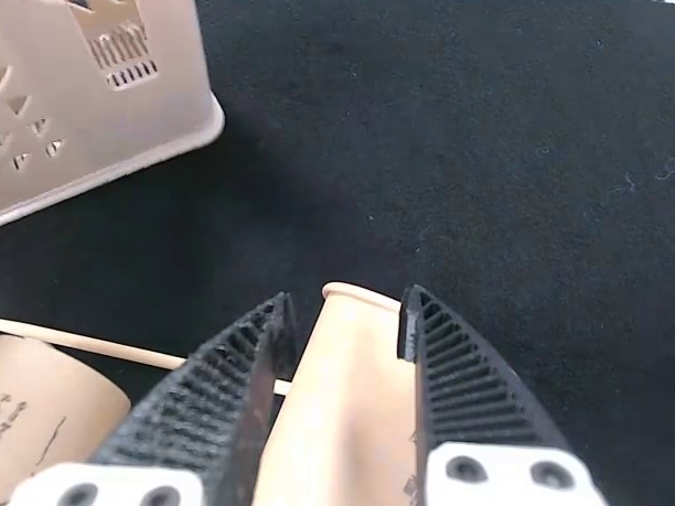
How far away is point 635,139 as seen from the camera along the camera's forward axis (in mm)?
279

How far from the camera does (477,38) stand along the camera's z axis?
0.316m

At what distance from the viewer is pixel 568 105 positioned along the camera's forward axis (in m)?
0.291

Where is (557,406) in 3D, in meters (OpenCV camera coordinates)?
(0.094, 0.065, 0.216)

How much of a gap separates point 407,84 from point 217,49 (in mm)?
121

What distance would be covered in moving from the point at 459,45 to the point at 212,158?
0.169 meters

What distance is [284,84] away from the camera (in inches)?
11.72

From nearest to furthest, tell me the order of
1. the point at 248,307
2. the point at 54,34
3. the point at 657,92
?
the point at 54,34
the point at 248,307
the point at 657,92

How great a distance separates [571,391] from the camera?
0.218m

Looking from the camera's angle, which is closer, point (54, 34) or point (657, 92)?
point (54, 34)

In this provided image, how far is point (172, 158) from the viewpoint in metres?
0.271

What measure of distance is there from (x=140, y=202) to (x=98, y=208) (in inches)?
0.83

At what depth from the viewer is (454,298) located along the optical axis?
23.6 cm

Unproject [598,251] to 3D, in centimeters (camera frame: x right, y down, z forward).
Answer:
(12.8, -0.1, 24.9)

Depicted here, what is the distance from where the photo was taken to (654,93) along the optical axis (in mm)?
294

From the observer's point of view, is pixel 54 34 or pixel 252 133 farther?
pixel 252 133

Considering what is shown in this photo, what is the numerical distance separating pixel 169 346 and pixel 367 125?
15.9 centimetres

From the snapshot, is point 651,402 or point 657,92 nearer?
point 651,402

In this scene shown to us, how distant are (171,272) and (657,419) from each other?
0.736 feet

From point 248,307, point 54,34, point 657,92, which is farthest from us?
point 657,92

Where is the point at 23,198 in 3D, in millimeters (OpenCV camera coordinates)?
(-149, -26, 237)

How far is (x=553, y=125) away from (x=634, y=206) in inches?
2.45

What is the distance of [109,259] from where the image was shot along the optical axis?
243mm
